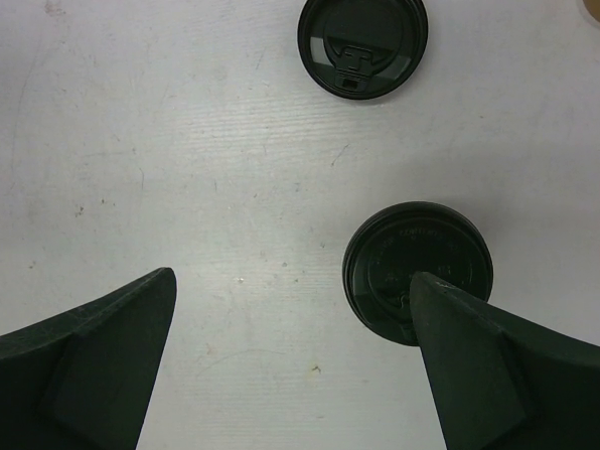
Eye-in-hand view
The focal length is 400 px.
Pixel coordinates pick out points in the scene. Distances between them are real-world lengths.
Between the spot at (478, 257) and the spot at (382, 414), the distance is 8.1 inches.
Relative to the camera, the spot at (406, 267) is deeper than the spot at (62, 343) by 6.1 inches.
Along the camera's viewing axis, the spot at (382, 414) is 14.2 inches out.
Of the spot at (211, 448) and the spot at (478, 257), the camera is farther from the spot at (211, 448).
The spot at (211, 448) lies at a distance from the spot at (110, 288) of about 7.5 inches.
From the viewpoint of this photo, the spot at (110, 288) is 14.8 inches away.
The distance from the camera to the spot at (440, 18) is 11.6 inches.
